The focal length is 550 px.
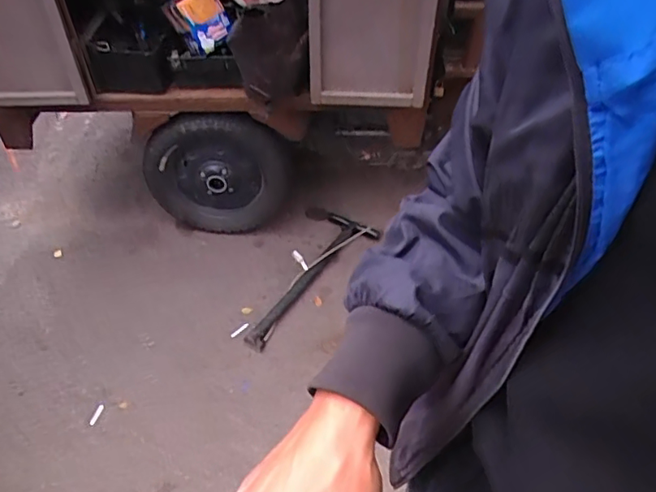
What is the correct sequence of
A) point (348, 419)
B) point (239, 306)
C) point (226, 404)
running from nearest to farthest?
point (348, 419), point (226, 404), point (239, 306)

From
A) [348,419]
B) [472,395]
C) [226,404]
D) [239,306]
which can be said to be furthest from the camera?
[239,306]

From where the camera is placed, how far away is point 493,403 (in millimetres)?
375

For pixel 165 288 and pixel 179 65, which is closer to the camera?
pixel 179 65

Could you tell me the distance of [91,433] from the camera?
140.0 cm

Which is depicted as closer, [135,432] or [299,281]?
[135,432]

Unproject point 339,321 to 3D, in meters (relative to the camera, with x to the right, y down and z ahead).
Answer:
(0.038, 0.242, 1.774)

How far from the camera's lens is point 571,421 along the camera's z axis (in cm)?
29.0

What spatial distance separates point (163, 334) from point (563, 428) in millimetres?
1471

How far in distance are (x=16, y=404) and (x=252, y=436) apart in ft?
2.02

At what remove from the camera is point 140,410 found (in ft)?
4.73

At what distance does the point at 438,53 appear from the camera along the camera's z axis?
148.3cm

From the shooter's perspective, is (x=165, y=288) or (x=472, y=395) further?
(x=165, y=288)

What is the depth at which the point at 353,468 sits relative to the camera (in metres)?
0.34

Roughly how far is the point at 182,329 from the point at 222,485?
0.49 m

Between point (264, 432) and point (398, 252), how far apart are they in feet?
3.85

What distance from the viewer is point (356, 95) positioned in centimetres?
152.0

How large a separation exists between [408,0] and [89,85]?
855 millimetres

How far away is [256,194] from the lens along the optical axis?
6.085ft

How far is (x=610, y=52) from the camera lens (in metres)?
0.21

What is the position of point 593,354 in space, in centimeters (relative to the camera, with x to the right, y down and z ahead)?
(12.7, 5.2, 26.5)

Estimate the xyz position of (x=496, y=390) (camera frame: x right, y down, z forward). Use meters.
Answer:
(0.112, 0.097, 0.367)

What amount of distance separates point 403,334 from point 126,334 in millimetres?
1407
